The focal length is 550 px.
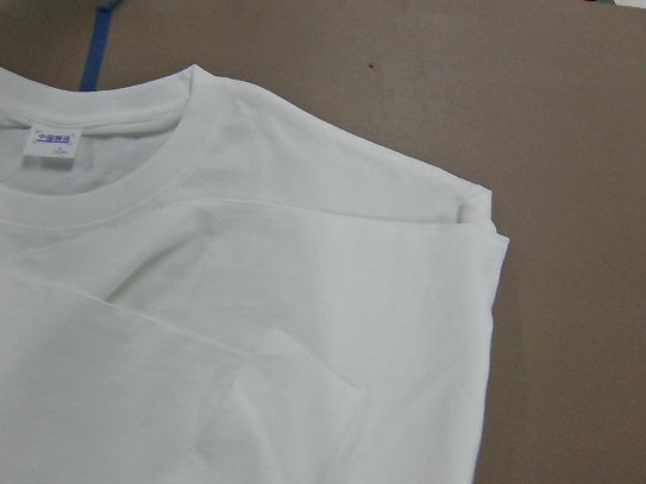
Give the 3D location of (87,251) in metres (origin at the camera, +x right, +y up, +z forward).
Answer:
(-0.137, -0.006, 0.316)

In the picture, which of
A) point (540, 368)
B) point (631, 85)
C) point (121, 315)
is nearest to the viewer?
point (121, 315)

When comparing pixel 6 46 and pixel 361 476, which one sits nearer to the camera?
pixel 361 476

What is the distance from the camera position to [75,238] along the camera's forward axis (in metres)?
0.32

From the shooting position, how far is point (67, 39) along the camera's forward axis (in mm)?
361

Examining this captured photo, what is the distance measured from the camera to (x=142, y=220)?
1.067 feet

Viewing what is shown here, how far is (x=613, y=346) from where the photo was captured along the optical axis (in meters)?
0.34

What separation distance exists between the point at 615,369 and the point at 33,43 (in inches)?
16.63

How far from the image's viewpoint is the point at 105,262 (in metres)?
0.32

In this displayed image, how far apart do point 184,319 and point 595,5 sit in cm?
37.9

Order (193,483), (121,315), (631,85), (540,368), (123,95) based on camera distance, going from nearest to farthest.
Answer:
1. (193,483)
2. (121,315)
3. (540,368)
4. (123,95)
5. (631,85)

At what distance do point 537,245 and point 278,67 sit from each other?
0.21 metres

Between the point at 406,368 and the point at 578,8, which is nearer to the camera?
the point at 406,368

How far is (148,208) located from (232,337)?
9.4cm

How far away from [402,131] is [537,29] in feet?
0.46

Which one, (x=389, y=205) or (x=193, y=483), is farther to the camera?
(x=389, y=205)

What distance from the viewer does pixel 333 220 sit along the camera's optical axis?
34.1cm

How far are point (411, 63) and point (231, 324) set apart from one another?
21.9 cm

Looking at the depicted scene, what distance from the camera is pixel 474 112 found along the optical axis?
1.250 feet

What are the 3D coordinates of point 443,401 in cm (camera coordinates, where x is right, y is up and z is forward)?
(6.5, -8.7, 30.3)

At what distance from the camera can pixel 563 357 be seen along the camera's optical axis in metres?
0.33

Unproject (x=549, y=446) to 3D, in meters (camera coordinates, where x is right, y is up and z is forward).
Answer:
(0.128, -0.116, 0.316)

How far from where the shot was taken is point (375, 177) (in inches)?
13.96
